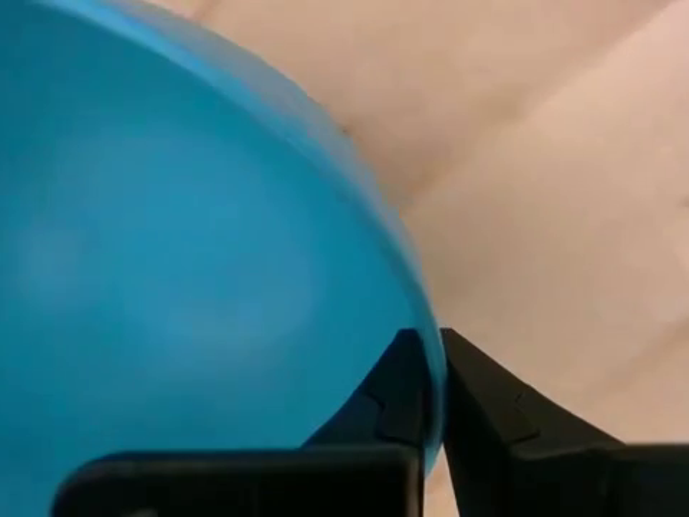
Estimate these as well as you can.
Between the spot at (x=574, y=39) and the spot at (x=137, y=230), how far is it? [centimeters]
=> 14.6 cm
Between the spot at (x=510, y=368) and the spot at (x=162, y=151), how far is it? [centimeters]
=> 13.6 cm
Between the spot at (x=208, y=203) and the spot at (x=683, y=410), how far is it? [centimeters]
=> 17.9 cm
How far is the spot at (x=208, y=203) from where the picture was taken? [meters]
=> 0.132 m
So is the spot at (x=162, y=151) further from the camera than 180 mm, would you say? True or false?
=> False
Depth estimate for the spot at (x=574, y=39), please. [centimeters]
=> 14.1 cm
